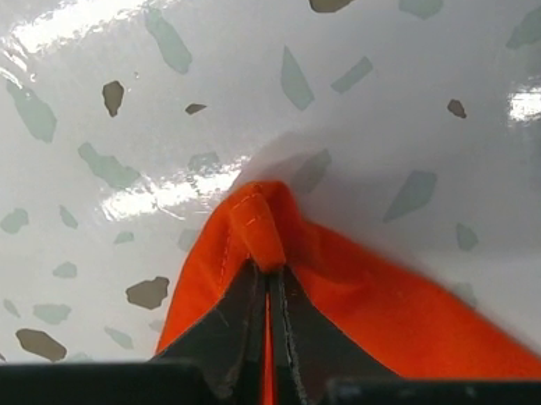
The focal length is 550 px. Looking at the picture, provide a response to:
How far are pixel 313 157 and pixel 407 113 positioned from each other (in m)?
0.026

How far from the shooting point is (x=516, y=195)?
0.132 meters

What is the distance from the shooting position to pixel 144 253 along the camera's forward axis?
0.173 metres

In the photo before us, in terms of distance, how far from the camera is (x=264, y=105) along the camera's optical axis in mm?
137

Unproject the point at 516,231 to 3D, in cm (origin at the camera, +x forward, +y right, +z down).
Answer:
(13.7, 6.2, 0.7)

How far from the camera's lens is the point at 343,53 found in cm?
12.6

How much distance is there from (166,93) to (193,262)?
0.051 metres

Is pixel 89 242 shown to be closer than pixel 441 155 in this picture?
No

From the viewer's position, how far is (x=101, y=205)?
16.7 cm

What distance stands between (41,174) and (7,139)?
0.045 ft

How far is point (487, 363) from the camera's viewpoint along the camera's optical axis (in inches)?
5.91

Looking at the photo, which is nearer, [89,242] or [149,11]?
[149,11]

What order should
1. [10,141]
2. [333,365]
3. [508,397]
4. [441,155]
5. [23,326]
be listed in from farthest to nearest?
[23,326] > [10,141] > [441,155] > [333,365] > [508,397]

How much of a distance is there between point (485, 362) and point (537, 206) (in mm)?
47

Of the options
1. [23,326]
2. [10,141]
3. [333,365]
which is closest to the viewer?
[333,365]

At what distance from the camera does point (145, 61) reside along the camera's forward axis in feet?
0.458

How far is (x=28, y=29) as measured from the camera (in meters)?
0.144

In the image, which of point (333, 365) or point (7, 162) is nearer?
point (333, 365)

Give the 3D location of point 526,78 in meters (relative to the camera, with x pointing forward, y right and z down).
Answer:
(0.118, 0.056, -0.027)

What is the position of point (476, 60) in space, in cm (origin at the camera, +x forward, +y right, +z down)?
(11.9, 4.5, -3.1)

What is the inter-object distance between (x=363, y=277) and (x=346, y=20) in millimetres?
68

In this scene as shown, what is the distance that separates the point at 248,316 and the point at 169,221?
7.0 centimetres

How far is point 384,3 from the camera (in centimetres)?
11.8
